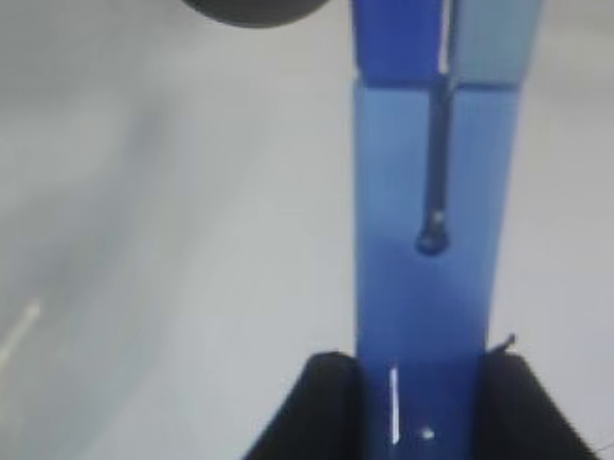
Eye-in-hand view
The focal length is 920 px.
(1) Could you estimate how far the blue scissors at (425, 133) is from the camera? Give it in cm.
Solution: It's 9.9cm away.
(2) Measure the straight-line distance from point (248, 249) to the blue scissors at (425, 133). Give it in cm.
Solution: They're about 25.4cm apart.
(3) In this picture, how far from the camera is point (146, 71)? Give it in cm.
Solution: Approximately 34.7cm.
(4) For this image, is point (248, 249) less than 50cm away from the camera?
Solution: Yep.
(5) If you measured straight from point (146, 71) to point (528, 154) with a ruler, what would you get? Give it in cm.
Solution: Around 15.1cm, point to point.
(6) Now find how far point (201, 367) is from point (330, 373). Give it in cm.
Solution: Around 24.2cm.
